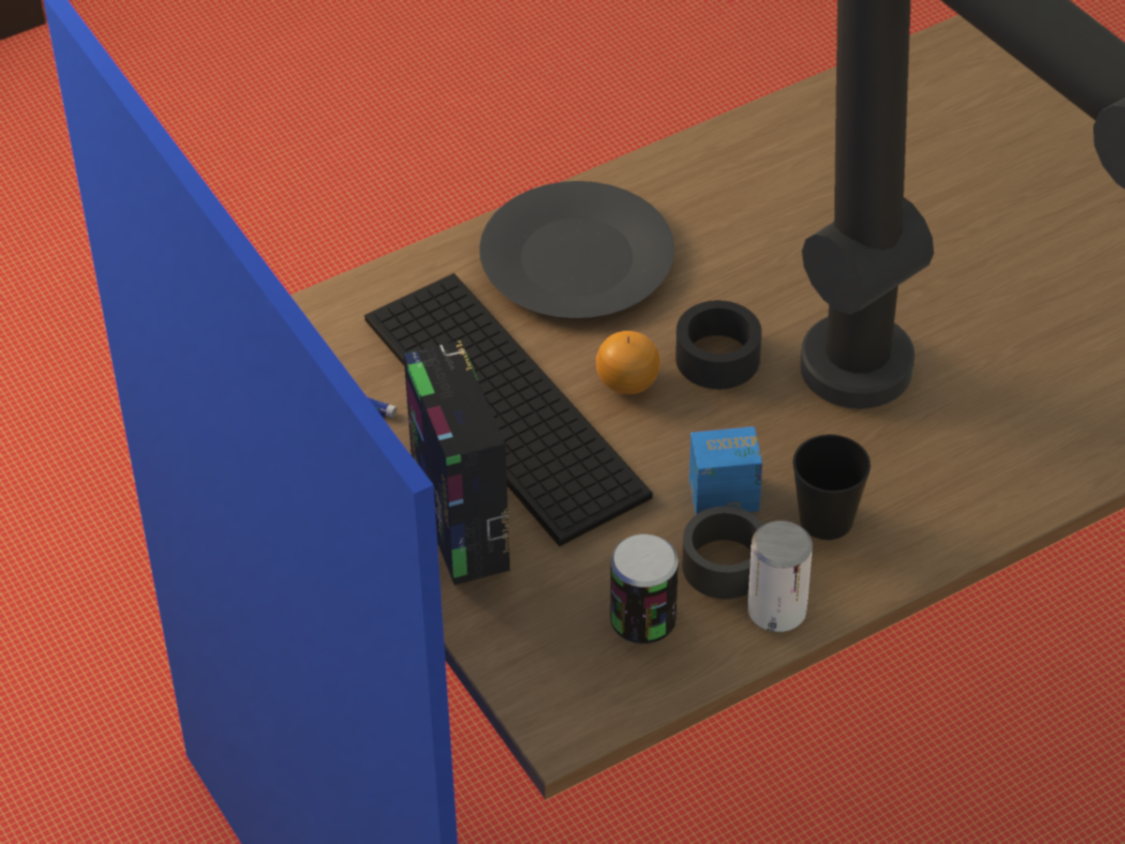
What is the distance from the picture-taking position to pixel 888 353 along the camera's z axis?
334.7cm

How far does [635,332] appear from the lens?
335.4 centimetres

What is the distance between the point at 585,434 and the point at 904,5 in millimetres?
658

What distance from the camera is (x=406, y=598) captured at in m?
2.685

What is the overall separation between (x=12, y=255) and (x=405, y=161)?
688 mm

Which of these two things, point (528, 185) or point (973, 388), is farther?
point (528, 185)

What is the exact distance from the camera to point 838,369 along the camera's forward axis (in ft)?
10.994

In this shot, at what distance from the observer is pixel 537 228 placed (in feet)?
11.682

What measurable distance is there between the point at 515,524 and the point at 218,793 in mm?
903

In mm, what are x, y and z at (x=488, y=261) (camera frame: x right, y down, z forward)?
(-92, -200, 3504)

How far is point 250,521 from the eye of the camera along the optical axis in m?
3.117

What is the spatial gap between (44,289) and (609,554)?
1757 mm

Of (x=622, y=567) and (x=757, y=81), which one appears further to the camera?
(x=757, y=81)

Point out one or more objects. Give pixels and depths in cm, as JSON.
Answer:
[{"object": "can", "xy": [643, 589], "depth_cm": 304.5}, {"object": "box", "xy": [459, 460], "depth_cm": 302.9}]

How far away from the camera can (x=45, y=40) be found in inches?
200.29

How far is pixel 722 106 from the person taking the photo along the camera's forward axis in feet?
16.239

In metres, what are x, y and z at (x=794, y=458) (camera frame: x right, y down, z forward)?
(0.262, 0.041, 3.173)

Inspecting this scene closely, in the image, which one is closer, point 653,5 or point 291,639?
point 291,639
